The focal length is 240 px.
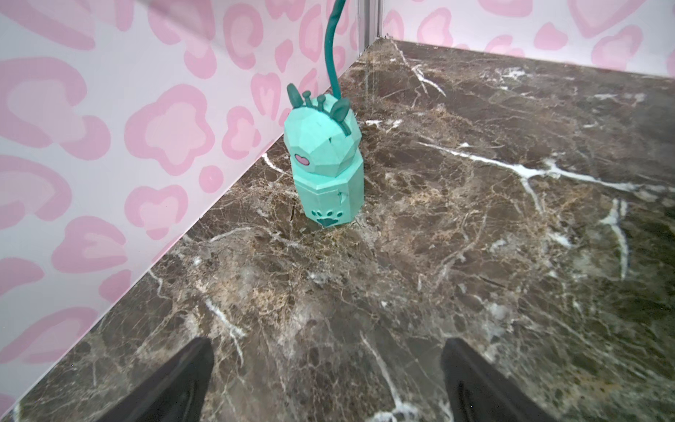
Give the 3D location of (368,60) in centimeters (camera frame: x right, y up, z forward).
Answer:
(4.9, 22.5, 39.5)

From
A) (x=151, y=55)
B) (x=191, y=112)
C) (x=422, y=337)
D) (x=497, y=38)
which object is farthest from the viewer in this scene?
(x=497, y=38)

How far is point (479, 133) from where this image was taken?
275 millimetres

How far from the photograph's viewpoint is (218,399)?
0.165 metres

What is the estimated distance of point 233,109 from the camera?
12.19 inches

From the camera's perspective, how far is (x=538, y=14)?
1.090ft

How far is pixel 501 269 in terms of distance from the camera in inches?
7.57

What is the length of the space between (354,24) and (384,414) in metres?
0.500

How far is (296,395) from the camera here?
0.162 m

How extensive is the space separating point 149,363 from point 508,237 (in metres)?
0.299

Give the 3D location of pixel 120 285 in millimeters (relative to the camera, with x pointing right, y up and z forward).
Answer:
(-246, -79, 266)

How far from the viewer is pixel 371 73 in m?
0.374

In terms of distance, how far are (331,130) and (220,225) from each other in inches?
6.28

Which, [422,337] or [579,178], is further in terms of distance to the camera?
[579,178]

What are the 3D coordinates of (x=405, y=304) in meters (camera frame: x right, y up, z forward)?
(0.050, -0.066, 0.186)

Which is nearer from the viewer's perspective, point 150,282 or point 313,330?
point 313,330

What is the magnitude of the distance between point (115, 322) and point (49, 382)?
2.15 inches

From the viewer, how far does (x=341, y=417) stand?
15.3 centimetres

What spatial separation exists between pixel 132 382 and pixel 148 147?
20.0 centimetres

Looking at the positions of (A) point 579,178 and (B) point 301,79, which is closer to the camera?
(A) point 579,178

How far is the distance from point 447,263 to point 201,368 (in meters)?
0.179

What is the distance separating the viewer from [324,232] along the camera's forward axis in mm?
228

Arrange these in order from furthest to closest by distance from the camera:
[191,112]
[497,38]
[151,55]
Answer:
[497,38] > [191,112] > [151,55]
